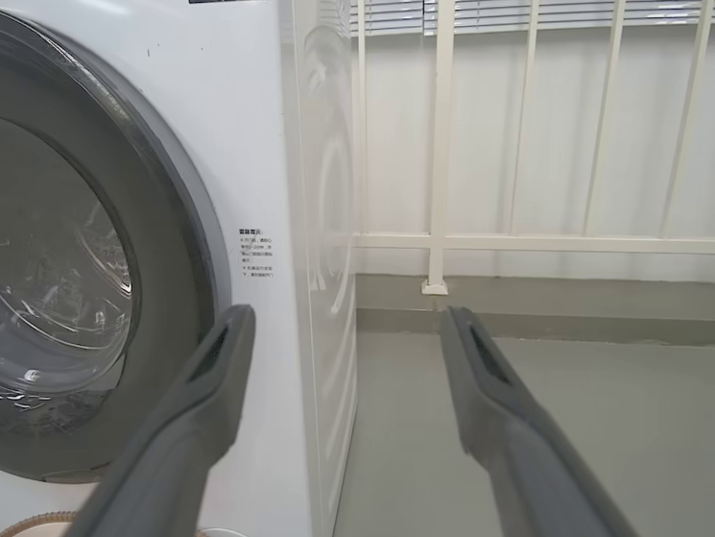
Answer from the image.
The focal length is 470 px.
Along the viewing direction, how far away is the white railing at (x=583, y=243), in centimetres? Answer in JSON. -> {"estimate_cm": 138.0}
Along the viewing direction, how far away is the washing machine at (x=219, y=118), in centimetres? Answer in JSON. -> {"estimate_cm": 40.0}
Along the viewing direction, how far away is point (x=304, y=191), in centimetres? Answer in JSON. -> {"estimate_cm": 46.0}
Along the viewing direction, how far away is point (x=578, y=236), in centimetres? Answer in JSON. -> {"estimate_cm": 139.5}
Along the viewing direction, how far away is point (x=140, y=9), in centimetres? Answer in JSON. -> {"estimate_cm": 37.7}
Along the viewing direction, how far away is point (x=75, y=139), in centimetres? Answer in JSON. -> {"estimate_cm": 39.5}
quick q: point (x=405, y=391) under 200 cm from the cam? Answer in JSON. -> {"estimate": true}
